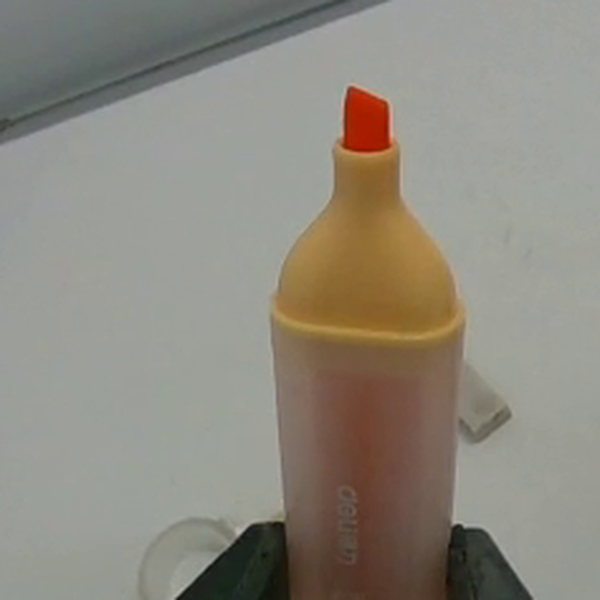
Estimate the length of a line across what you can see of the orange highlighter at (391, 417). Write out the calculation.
True size: about 2.2 cm
Edges: (279, 417), (454, 417)
Size in the image = 454 - 279 = 175 px
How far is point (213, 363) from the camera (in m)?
0.508
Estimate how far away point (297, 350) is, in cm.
11.4
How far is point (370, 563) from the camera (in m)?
0.132
